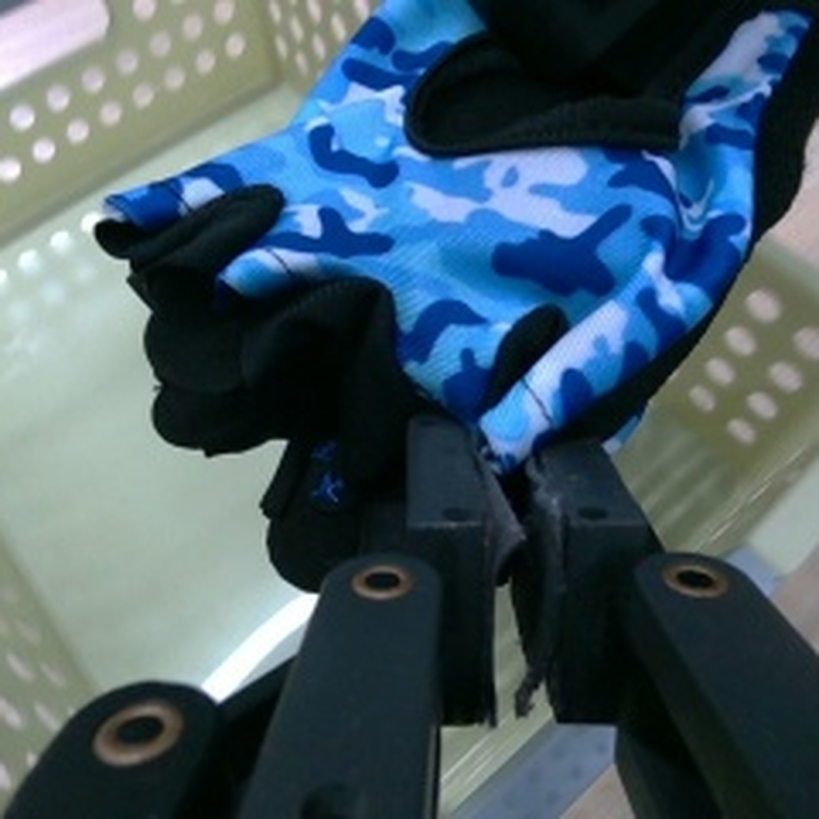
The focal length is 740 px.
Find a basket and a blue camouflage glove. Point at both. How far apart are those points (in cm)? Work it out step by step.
Basket: pixel (32, 547), depth ~ 24.0 cm
Blue camouflage glove: pixel (530, 209), depth ~ 10.9 cm
Offset across the image ~ 16.3 cm
Depth offset = 24.0 - 10.9 = 13.1 cm
Total distance = sqrt(offset across the image**2 + depth offset**2) = sqrt(16.3**2 + 13.1**2) = 20.9 cm
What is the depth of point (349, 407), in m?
0.094
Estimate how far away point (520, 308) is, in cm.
9.4
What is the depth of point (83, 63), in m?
0.275
